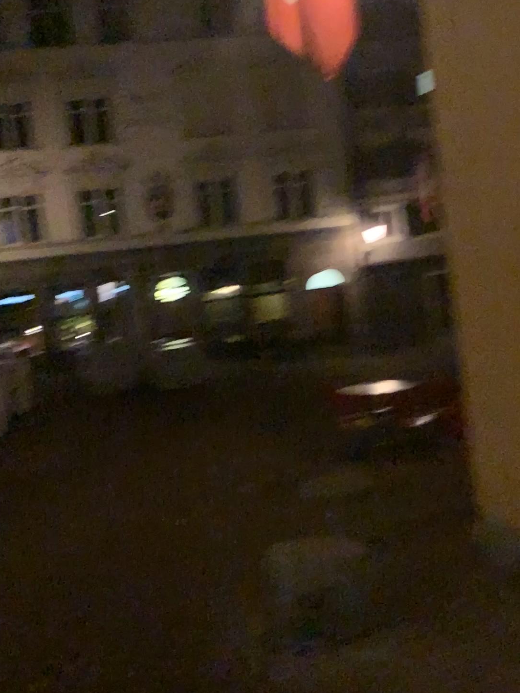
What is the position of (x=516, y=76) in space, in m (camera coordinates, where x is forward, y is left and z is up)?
(3.31, -1.13, 1.19)

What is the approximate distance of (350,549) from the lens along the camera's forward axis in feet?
12.3

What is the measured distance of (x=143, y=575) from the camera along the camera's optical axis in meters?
4.60

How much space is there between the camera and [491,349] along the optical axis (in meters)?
3.81

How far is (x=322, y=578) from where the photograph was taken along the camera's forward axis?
3662 mm

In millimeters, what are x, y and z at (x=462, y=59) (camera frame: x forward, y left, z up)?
(3669, -988, 1405)

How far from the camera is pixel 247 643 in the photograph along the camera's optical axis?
12.0 ft

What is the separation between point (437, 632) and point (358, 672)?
0.46m

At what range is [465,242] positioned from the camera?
12.8 feet

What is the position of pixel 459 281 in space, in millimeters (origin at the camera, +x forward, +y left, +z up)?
(3996, -1044, 344)

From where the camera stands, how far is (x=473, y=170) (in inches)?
147

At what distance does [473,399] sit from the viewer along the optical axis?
400 cm

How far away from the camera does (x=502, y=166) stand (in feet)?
11.5
